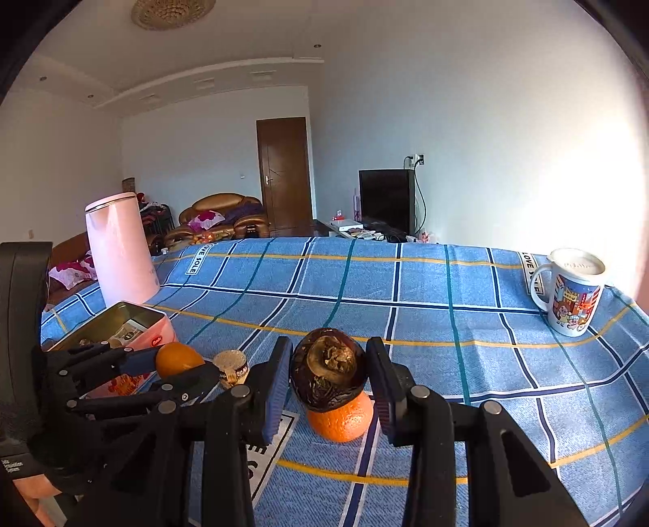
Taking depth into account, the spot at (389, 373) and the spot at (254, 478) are 0.132m apart.
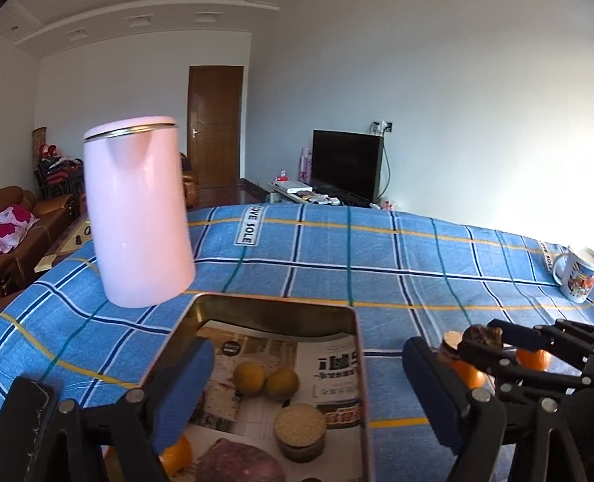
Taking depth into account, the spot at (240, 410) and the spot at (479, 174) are 1.456m apart.
